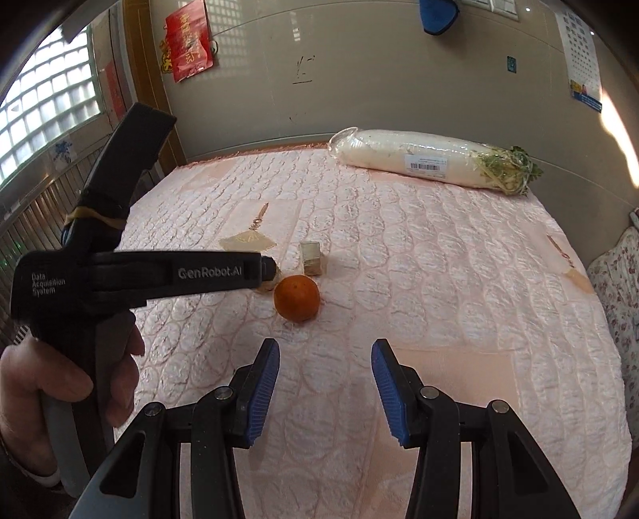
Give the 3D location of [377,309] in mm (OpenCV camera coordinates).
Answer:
(43, 20, 183)

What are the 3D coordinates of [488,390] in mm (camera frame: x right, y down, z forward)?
(110, 71, 124)

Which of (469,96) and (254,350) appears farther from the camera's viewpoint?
(469,96)

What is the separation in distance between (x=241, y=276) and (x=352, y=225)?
171 millimetres

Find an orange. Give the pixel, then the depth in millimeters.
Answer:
(296,298), 170 millimeters

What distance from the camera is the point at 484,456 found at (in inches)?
1.86

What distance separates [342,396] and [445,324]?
0.091 meters

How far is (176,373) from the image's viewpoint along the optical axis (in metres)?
0.162

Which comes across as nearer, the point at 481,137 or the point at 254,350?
the point at 254,350

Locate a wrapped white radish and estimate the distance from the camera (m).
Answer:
(431, 162), 0.283 m

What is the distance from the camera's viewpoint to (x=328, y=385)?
0.485ft

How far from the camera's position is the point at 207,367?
164 mm

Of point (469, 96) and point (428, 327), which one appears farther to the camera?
point (469, 96)

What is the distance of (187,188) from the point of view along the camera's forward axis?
1.381ft

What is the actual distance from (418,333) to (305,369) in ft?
0.274

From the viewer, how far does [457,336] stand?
15.6 cm

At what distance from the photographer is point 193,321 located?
195 millimetres

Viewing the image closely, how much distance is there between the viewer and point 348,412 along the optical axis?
0.134 metres

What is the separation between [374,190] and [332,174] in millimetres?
84
